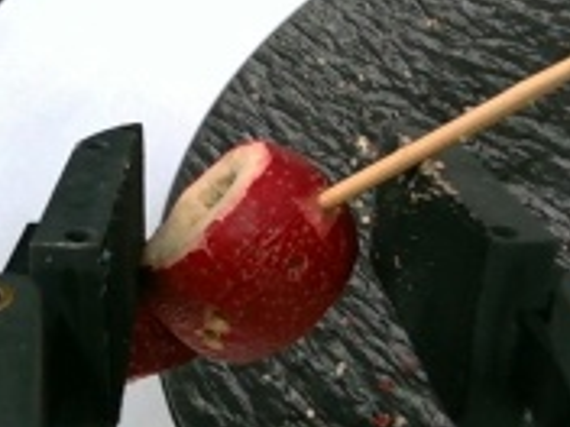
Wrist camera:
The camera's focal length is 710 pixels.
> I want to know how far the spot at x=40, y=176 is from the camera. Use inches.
~12.6 in
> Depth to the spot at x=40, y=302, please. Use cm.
~6.9 cm
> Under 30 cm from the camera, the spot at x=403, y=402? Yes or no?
yes
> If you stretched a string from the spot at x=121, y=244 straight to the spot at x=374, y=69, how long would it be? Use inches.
~6.2 in
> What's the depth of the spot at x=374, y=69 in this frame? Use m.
~0.226 m
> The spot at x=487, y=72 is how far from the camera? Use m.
~0.206 m
